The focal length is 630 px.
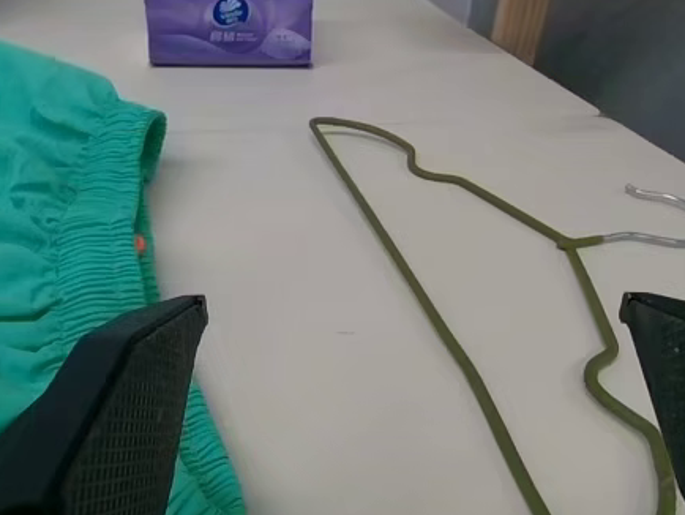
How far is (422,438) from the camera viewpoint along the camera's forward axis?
0.597 ft

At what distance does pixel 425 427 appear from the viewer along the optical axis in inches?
7.31

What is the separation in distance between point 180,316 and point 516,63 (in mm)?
525

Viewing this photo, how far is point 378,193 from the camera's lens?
313 millimetres

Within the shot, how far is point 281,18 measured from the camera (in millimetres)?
459

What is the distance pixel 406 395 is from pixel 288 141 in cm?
20.4

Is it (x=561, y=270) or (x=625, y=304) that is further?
(x=561, y=270)

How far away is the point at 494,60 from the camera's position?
551mm

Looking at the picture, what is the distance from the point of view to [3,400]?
0.164m

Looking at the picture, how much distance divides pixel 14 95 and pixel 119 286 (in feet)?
0.586

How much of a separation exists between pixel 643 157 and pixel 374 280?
23.7 cm

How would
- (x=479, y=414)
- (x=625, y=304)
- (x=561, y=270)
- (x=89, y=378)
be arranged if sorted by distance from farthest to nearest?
1. (x=561, y=270)
2. (x=479, y=414)
3. (x=625, y=304)
4. (x=89, y=378)

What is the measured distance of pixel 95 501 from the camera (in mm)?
63

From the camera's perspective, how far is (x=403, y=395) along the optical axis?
0.197m

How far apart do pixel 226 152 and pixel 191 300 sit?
0.250 meters

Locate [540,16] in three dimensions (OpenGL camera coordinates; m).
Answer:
(0.191, 0.232, -0.595)

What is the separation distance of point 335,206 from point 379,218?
2.3 cm

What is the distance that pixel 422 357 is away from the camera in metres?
0.213

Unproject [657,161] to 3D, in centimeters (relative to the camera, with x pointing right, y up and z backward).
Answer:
(19.8, 6.0, -38.7)

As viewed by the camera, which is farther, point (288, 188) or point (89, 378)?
point (288, 188)

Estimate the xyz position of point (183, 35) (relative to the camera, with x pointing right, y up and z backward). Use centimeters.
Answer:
(-11.5, 16.1, -45.1)

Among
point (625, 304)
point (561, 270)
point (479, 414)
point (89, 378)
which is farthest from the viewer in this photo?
point (561, 270)

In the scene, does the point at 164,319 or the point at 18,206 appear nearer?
the point at 164,319
